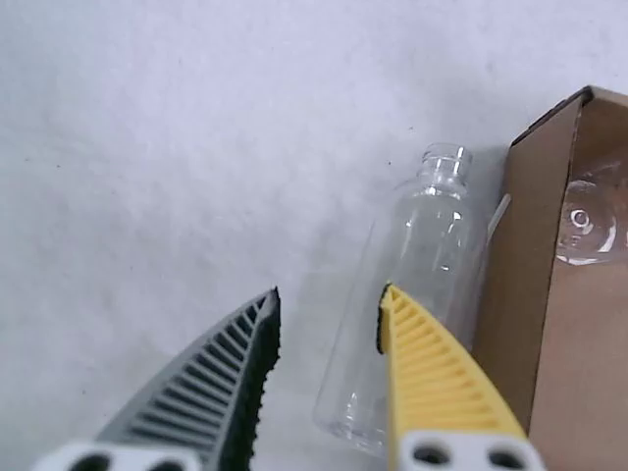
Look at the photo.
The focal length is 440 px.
So how much further back is the point at 388,75 than the point at 606,149, then, in inches? No need to be exact. -> 1
So how much further back is the point at 472,130 than the point at 379,384, then, in inches? No need to be exact. -> 1
So how much further back is the point at 306,278 than the point at 494,404, then, in inches? No need to be exact. -> 3
Checking: how far is the point at 559,384 from my camera right now, in inches? No need to be exact. -> 7
how far between the point at 472,130 and the point at 306,278
In inches, please. No need to be exact. -> 4
What's the as-the-crow-flies distance from the point at 494,404 to the point at 388,75, in inches? No need to be exact. -> 6
